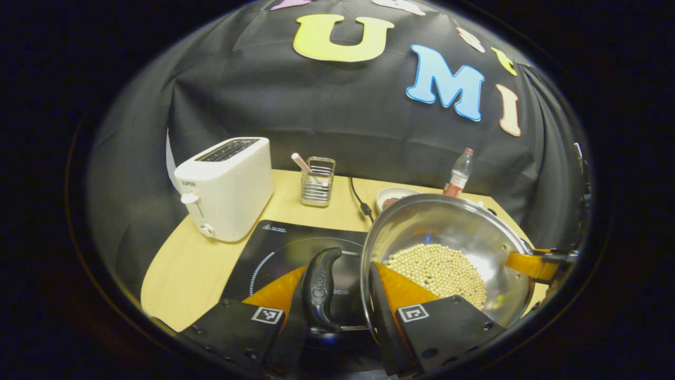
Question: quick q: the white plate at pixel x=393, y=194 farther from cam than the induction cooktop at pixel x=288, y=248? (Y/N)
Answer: Y

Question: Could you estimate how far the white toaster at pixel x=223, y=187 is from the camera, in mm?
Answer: Close to 225 mm.

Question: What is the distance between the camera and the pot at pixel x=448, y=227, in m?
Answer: 0.23 m from the camera.

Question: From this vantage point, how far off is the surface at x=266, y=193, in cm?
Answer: Depth: 41 cm.

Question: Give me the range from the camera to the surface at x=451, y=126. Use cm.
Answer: I'd say 51 cm.

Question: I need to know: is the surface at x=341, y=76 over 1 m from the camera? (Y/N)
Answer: N

